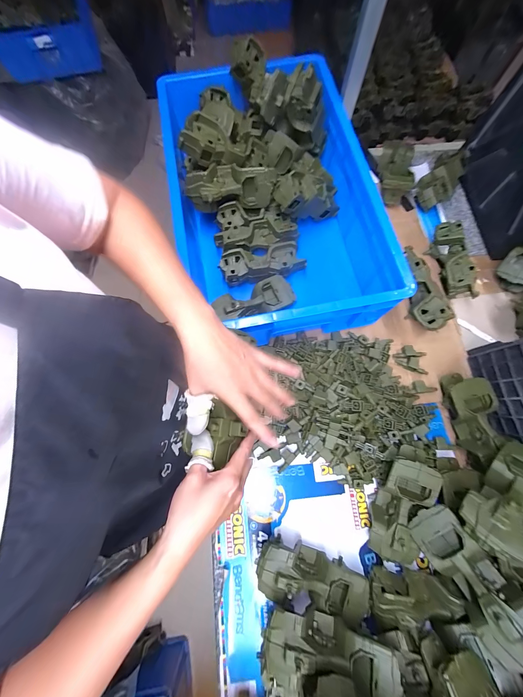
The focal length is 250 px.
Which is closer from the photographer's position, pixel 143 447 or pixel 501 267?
pixel 143 447

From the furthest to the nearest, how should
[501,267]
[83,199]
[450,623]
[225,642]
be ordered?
[501,267] > [225,642] > [450,623] > [83,199]

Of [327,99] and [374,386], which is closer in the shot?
[374,386]

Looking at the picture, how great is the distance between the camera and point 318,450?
48.4cm

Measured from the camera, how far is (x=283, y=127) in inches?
21.95

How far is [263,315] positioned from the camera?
0.41 metres

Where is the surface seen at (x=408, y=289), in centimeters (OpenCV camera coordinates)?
(25.1, -10.1, 42.2)

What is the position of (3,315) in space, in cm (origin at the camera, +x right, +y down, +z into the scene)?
(-15.0, -1.9, 14.3)

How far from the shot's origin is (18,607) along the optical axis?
0.14m

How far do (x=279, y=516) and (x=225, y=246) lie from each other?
559 mm

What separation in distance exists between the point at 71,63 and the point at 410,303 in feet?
6.09

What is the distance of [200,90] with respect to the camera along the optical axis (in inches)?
23.34

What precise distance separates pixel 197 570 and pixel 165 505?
143.4 cm

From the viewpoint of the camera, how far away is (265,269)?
0.54 meters

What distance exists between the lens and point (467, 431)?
479mm

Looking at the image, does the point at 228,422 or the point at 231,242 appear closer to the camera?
the point at 228,422

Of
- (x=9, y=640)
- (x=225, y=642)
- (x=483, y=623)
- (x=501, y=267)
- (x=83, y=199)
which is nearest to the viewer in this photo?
(x=9, y=640)

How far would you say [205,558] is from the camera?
1363 millimetres

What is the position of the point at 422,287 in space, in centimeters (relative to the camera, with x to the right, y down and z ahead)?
(34.8, -13.1, 53.3)

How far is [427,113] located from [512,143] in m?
1.14

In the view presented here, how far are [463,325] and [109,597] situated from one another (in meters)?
0.74

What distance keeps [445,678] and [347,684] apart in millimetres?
122

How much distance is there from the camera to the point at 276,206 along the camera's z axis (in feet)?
1.84
